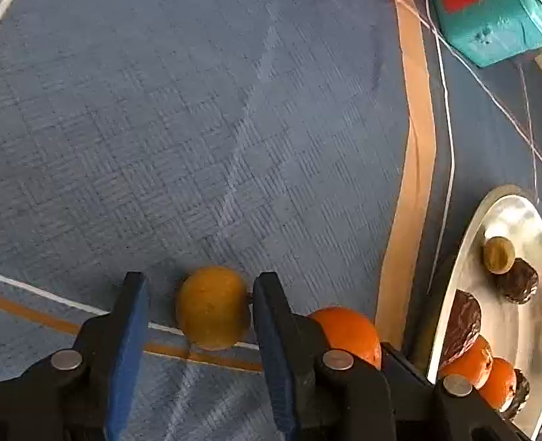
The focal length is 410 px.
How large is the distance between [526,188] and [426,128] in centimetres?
19.4

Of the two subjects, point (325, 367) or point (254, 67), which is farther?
point (254, 67)

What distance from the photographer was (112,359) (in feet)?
0.258

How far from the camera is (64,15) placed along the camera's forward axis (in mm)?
113

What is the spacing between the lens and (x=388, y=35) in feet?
0.701

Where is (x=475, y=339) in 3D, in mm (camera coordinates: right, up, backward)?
(109, -63, -187)

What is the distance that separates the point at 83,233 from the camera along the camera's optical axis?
0.114 m

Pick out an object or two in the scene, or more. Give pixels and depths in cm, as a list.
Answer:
- small yellow fruit (212, 306): 12.1 cm

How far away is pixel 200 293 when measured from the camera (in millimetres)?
122

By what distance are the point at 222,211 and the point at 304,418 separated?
84mm

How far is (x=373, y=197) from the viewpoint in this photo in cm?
18.6

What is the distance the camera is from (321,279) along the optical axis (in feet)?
0.542

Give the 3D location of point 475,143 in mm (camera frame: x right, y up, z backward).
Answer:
(146, 49, -256)

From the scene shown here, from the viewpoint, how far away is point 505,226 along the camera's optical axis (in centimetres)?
25.8

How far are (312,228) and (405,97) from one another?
0.334 feet

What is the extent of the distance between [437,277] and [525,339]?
0.171 metres

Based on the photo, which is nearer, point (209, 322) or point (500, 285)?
point (209, 322)

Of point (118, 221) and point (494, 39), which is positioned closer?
point (118, 221)
